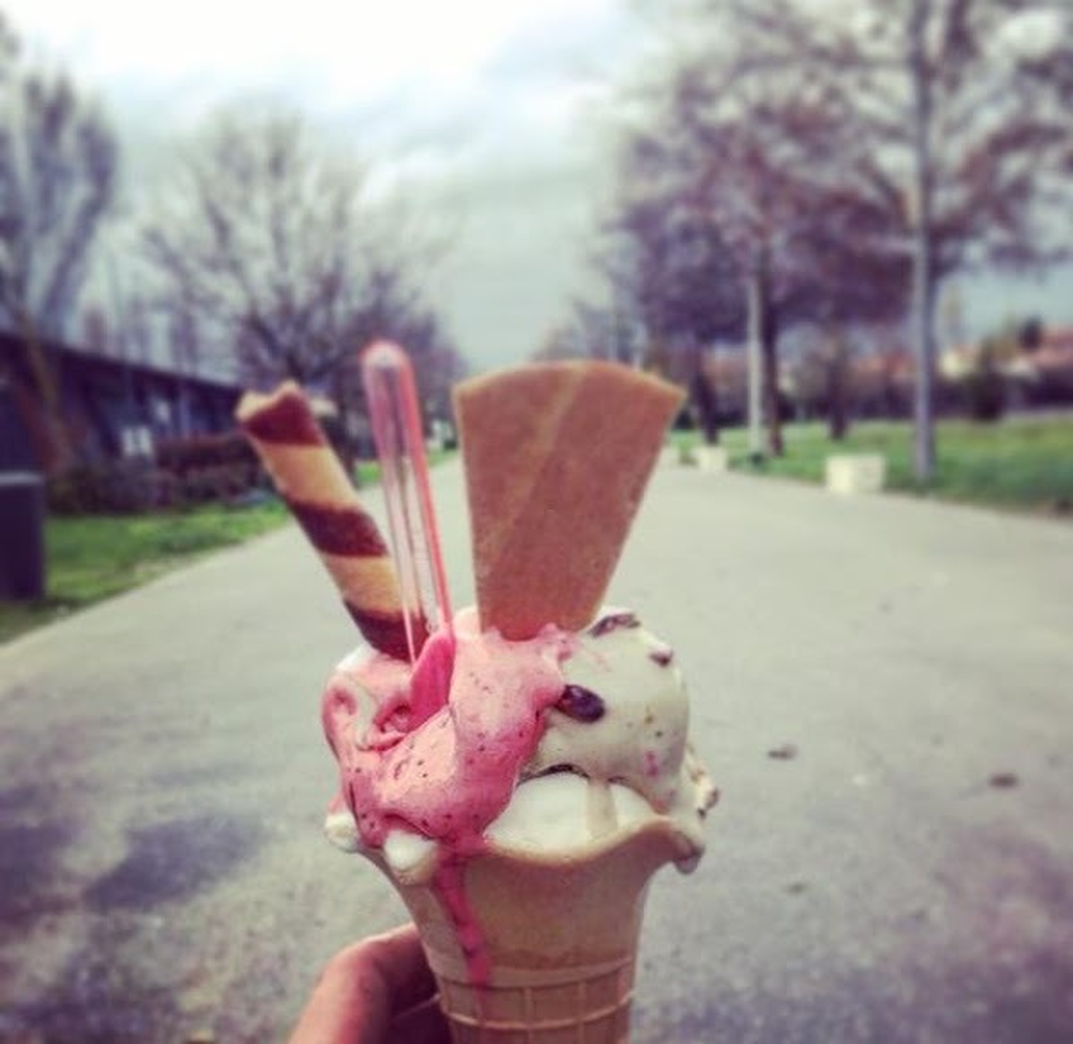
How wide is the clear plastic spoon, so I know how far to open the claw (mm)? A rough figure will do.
The clear plastic spoon has a width of 9 millimeters.
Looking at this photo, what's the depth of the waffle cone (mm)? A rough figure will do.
The z-distance from the camera to the waffle cone is 466 millimeters.
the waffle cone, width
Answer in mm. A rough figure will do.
The breadth of the waffle cone is about 62 millimeters.
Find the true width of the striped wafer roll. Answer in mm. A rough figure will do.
From the image, the width of the striped wafer roll is estimated at 13 millimeters.
